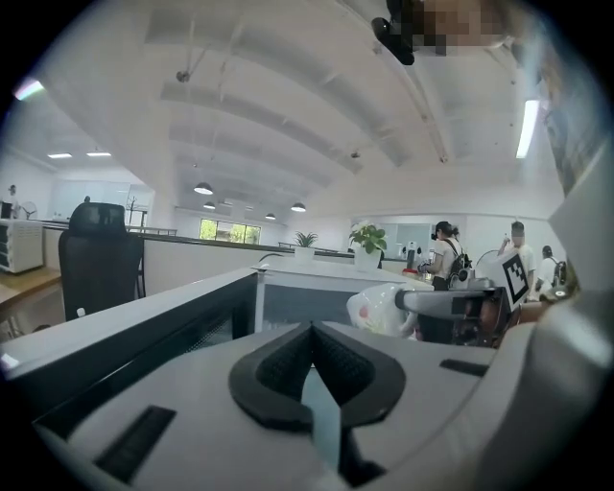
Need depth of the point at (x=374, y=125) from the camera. Around 2.18 m.
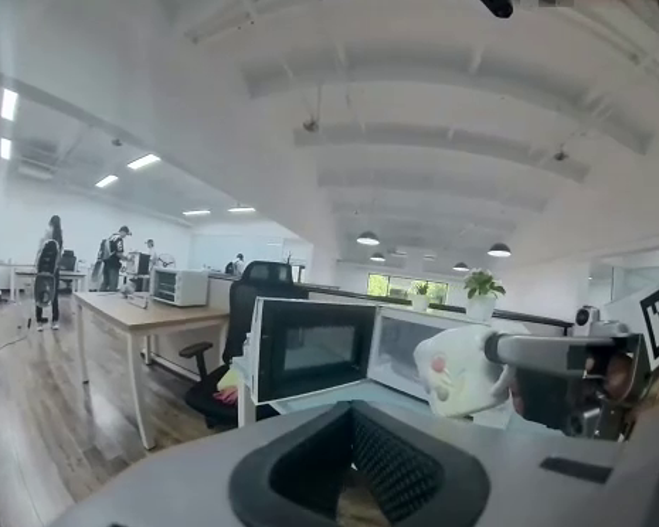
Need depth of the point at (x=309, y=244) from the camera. Around 5.84 m.
